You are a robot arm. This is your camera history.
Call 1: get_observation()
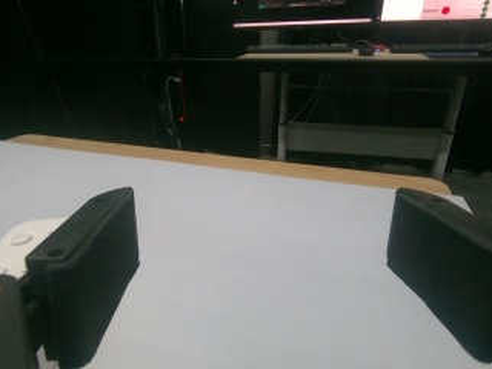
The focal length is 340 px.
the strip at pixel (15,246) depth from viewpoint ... 251 mm
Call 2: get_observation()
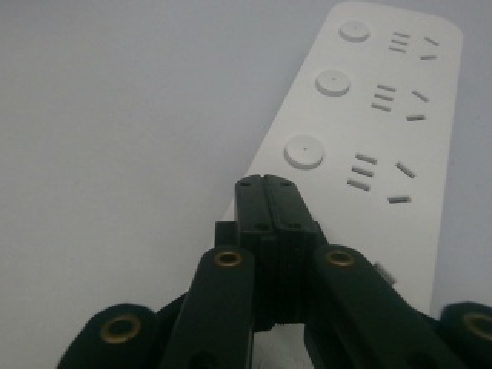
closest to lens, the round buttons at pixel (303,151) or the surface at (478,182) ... The round buttons at pixel (303,151)
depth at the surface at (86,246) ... 137 mm
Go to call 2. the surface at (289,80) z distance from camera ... 199 mm
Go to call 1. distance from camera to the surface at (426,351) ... 205 mm
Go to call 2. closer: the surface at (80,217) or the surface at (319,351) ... The surface at (319,351)
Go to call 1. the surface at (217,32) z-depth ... 1973 mm
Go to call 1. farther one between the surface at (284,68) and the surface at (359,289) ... The surface at (284,68)
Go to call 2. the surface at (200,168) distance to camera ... 161 mm
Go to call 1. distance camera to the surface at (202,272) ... 268 mm
